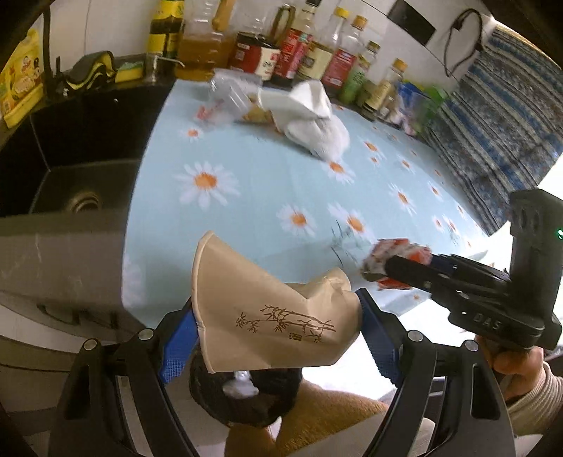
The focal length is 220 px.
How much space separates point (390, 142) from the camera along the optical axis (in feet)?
1.51

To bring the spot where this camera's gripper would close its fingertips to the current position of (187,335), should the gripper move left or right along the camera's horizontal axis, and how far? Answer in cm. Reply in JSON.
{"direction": "left", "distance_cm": 4.1}

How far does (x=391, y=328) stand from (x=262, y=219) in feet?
0.51

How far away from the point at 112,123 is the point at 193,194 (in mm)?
356

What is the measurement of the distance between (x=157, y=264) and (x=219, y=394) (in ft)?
1.43

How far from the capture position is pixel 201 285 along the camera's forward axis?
0.280 ft

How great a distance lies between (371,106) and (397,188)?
0.919 ft

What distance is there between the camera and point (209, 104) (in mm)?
231

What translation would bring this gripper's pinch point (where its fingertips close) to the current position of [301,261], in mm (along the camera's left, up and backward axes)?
(-17, 11, -67)

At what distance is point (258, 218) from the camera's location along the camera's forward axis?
206 millimetres

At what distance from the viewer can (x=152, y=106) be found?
1.046 feet

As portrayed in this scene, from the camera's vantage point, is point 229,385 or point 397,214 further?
point 229,385

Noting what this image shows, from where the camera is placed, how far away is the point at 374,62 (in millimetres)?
410

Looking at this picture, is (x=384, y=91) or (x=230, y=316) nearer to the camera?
(x=230, y=316)

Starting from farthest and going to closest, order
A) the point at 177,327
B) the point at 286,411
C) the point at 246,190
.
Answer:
the point at 286,411 → the point at 246,190 → the point at 177,327

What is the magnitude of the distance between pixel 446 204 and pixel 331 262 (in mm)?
411

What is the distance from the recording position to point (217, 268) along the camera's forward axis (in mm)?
86

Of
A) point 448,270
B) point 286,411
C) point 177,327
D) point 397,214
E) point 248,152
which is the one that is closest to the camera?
point 177,327

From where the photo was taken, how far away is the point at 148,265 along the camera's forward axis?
5.76 inches

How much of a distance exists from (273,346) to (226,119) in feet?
0.91

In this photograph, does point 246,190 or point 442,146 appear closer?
point 246,190

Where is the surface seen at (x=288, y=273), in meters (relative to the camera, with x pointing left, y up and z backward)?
(-0.005, -0.033, -0.186)

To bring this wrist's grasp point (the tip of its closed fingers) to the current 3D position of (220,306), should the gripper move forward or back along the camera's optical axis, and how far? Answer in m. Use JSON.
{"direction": "back", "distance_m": 0.044}

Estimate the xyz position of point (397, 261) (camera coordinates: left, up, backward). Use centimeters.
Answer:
(-8.7, -2.0, -14.9)

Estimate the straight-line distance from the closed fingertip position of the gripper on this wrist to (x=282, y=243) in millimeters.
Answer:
74

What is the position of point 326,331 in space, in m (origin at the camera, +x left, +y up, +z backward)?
(-0.019, -0.043, -0.088)

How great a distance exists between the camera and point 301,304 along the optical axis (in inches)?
3.35
